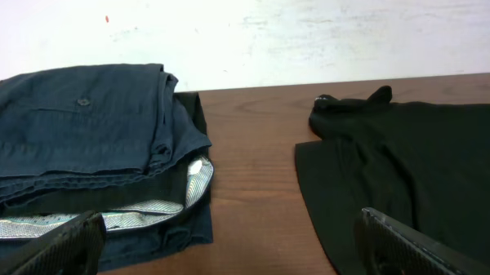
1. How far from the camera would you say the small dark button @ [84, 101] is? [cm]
32.2 centimeters
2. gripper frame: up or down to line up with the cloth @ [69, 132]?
Down
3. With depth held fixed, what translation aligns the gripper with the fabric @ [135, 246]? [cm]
9.3 centimeters to the left; 14.5 centimeters down
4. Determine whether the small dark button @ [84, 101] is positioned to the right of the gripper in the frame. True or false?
False
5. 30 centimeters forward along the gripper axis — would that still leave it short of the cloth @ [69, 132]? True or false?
False
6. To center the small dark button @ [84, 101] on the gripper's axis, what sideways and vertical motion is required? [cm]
17.8 centimeters to the left; 3.9 centimeters down
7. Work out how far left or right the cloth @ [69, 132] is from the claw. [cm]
17.7 centimeters to the left
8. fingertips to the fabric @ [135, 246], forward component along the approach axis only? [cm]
11.0 centimeters
